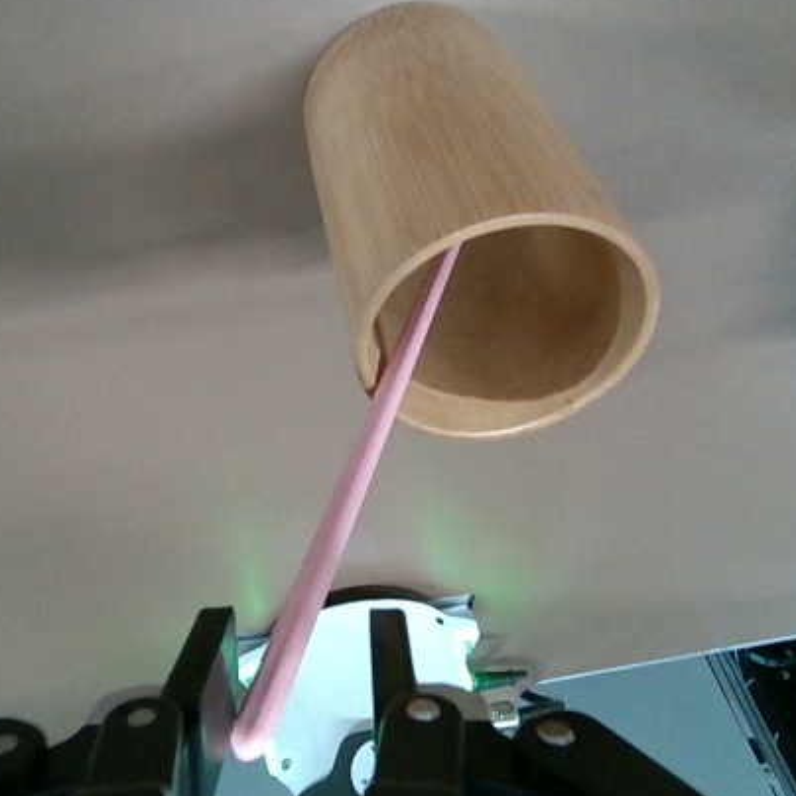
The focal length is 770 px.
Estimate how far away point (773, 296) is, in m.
0.39
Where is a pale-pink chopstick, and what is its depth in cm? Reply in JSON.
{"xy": [361, 483], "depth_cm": 17.7}
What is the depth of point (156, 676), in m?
0.59
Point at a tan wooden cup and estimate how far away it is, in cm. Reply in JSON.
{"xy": [456, 186], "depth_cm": 18.1}
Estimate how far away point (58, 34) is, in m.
0.24
